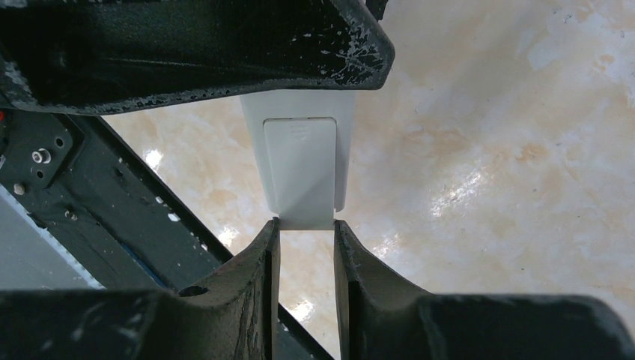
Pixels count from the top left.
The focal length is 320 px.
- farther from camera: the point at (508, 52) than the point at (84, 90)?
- yes
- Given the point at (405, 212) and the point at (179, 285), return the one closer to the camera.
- the point at (405, 212)
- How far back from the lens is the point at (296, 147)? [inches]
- roughly 4.6 inches
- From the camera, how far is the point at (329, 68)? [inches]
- roughly 3.1 inches
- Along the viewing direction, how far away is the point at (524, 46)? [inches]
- roughly 7.1 inches
